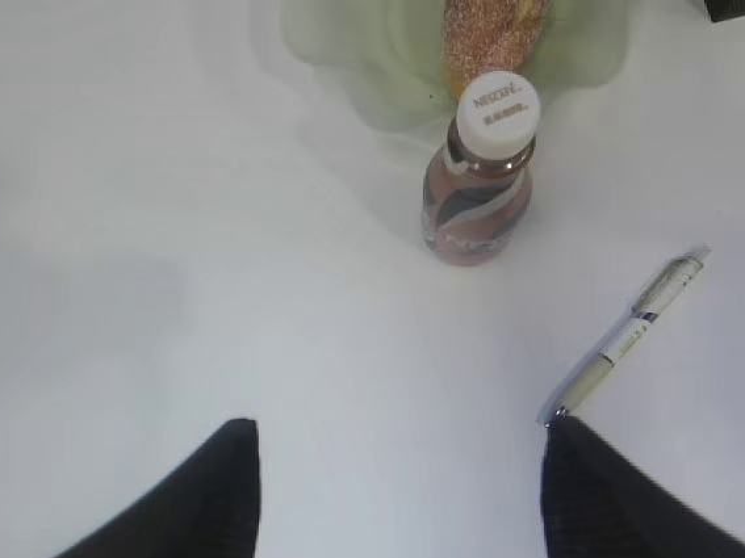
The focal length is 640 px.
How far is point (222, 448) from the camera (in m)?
0.104
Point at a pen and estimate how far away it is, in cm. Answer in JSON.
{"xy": [683, 268], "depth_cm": 39.2}
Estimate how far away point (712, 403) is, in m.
0.386
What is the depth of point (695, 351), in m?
0.392
